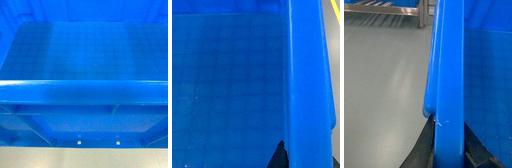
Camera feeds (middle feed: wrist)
[INFO] camera proximity pixel x=319, y=156 vs pixel x=228, y=156: pixel x=319, y=156
[INFO] depth of pixel x=273, y=106: 9.7 in
[INFO] camera range to pixel x=180, y=145: 9.6 in
[INFO] pixel x=178, y=48 vs pixel x=297, y=46 closest: pixel x=297, y=46
